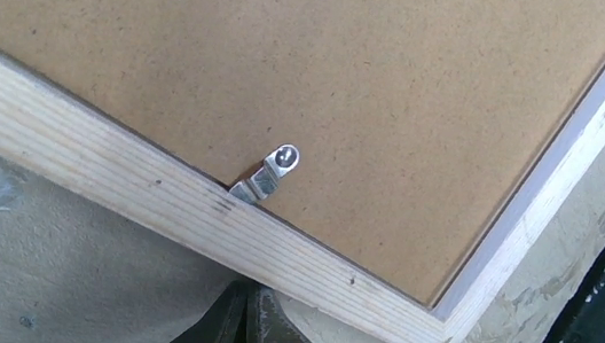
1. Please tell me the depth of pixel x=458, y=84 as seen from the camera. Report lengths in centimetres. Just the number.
15.2
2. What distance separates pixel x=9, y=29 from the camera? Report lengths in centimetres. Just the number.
9.6
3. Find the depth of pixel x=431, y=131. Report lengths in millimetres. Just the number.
153
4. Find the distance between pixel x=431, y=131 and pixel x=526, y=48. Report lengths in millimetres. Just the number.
41
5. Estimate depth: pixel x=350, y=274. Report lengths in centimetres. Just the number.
14.8
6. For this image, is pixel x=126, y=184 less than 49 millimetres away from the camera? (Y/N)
N.
